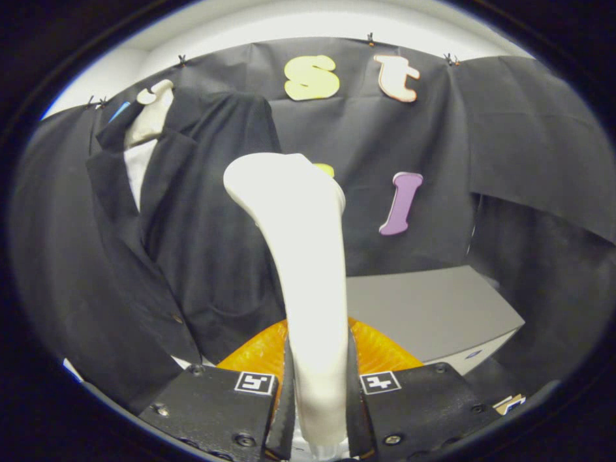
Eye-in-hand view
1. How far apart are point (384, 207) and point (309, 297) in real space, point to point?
about 28.6 in
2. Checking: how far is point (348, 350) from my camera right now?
about 3.7 in
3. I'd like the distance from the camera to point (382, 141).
about 25.8 in
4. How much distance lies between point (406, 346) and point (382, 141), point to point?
about 27.6 in
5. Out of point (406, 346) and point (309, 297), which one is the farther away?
point (406, 346)
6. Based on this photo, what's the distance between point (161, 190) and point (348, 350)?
about 12.2 in
